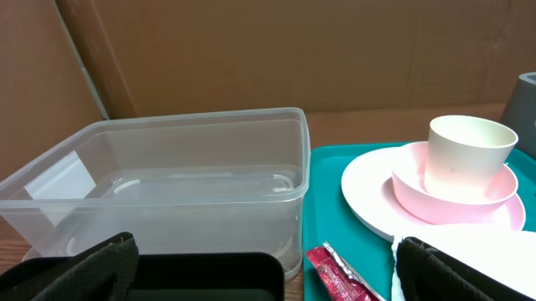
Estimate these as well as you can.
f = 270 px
Suppose the fingertips of the gripper sit at the origin. Along the camera axes, x right, y down, z forward, where is the cup, in millimetres? (193, -34, 172)
Tell me the coordinates of the red sauce packet in the camera's frame of reference, where the axes are x right, y down, z forward, in millimetres. (48, 98, 249)
